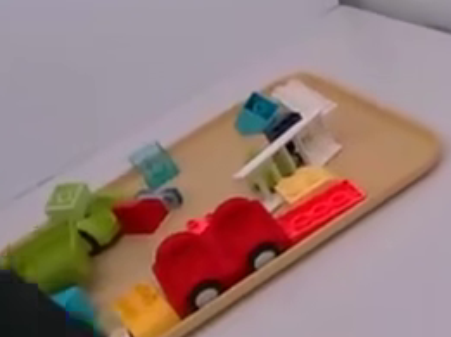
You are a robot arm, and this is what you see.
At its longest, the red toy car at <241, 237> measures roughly 0.09 meters.
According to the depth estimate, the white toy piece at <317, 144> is 0.57 meters from the camera.
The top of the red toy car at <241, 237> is 0.04 meters above the tabletop.
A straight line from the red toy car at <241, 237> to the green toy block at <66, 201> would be 0.19 meters long.
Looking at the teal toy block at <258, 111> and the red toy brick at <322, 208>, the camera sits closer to the red toy brick.
